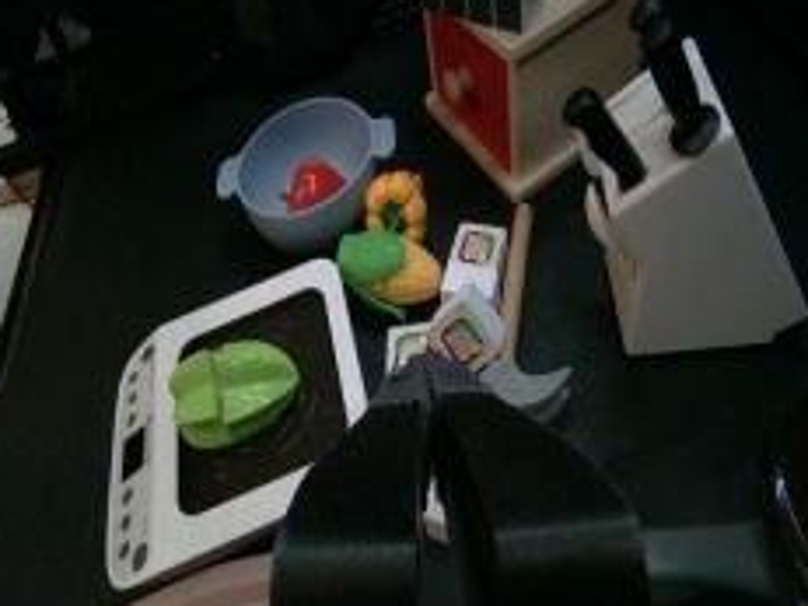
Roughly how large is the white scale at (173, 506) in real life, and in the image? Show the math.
Actual size ≈ 18.4 cm
Opposite edges: (114, 473), (358, 368)
Size in pixels = sqrt((358 - 114)^2 + (473 - 368)^2) = 266 px
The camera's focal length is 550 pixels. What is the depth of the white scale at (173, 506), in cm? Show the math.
Distance from the camera = focal length * actual size / size in pixels = 550 * 18.4 / 266 = 38.0 cm
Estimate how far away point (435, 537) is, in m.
0.339
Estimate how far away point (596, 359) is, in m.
0.382
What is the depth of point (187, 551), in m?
0.328
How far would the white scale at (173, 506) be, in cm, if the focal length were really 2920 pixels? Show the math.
Distance from the camera = focal length * actual size / size in pixels = 2920 * 18.4 / 266 = 202.0 cm
